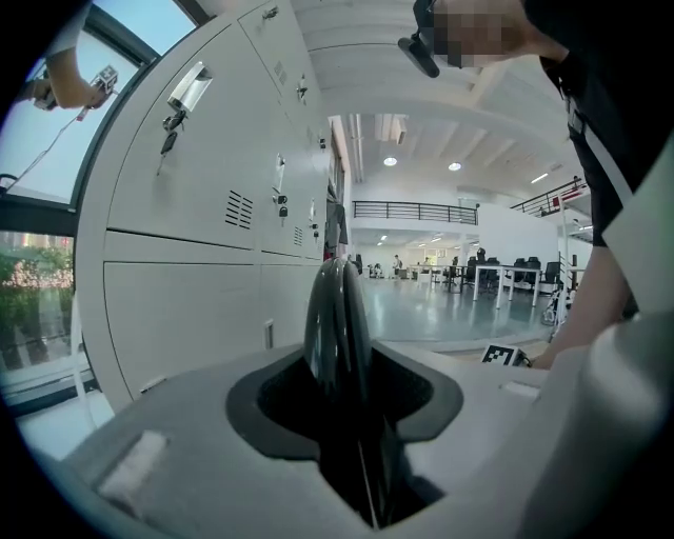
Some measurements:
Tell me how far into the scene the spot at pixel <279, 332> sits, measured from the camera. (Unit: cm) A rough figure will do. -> 43 cm
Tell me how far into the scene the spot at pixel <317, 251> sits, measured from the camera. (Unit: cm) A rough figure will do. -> 79 cm
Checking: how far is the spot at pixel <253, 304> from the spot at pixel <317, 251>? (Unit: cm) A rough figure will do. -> 51 cm
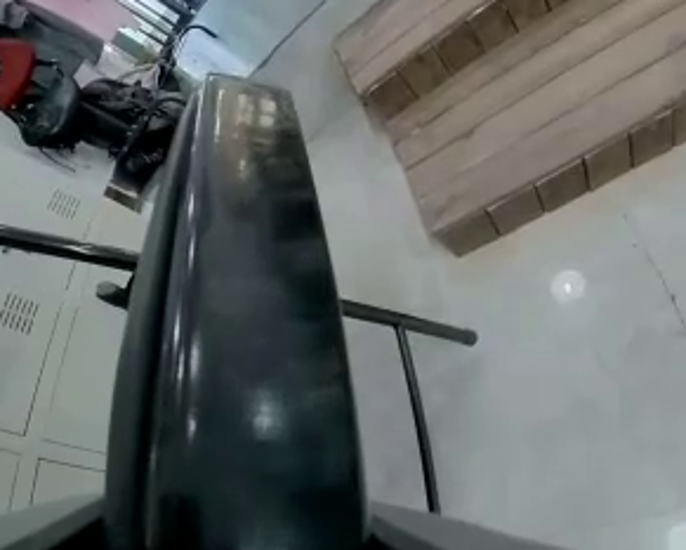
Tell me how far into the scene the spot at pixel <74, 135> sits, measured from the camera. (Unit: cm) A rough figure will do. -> 104 cm
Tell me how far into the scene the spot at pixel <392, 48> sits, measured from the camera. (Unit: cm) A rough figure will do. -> 74 cm
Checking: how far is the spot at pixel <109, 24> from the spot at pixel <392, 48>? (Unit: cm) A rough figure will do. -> 151 cm
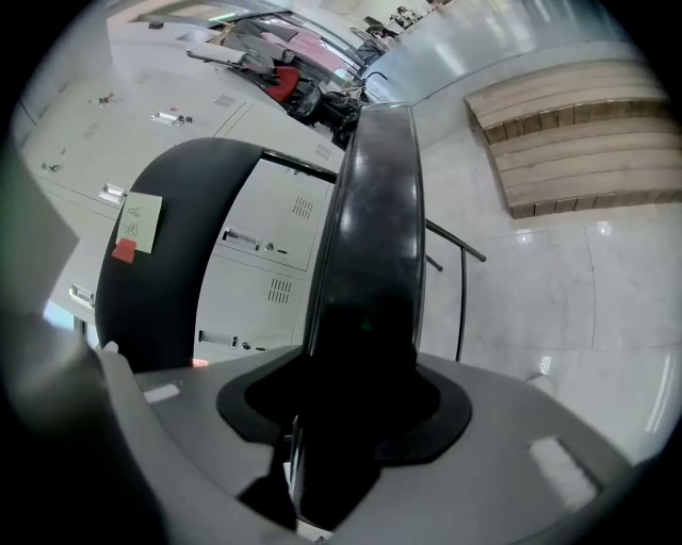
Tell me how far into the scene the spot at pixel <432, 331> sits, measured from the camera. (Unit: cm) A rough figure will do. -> 59 cm
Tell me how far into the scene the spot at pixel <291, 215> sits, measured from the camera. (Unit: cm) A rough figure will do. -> 49 cm
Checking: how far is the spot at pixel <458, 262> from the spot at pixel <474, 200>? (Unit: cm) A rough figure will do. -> 30 cm
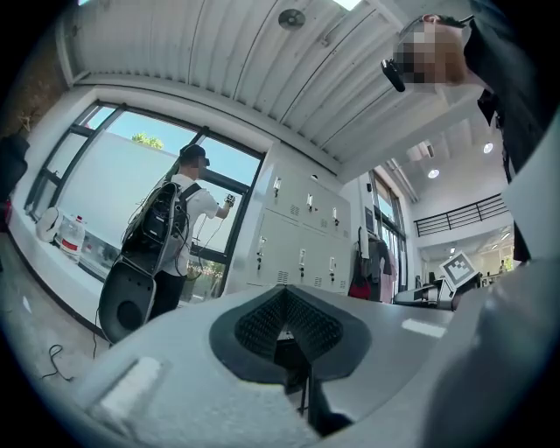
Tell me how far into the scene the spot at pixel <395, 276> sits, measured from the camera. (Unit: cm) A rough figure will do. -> 171 cm
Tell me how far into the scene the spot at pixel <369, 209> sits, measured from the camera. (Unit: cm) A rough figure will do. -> 244 cm
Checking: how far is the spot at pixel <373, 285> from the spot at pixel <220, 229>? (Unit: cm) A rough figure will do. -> 206 cm
